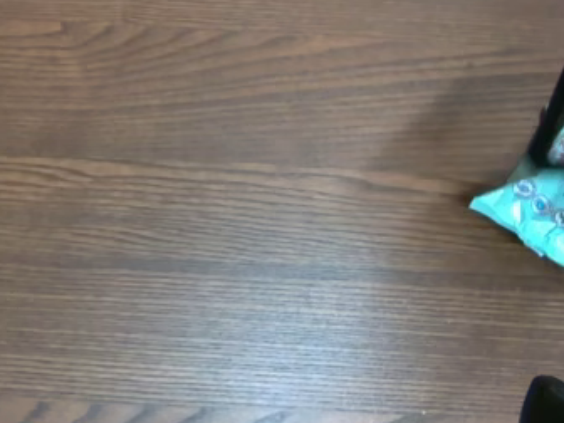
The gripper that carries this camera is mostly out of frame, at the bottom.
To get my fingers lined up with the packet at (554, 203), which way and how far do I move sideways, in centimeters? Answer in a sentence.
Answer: To be in line with the packet at (554, 203), the fingertips should slide 21.3 cm right.
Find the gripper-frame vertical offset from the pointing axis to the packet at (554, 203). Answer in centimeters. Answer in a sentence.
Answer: The TCP, moving up or down in the gripper frame to center on the packet at (554, 203), needs to go 7.5 cm down.
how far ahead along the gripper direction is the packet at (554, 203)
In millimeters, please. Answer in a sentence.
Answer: In the gripper's forward direction, the gap from the tips to the packet at (554, 203) measures 245 mm.
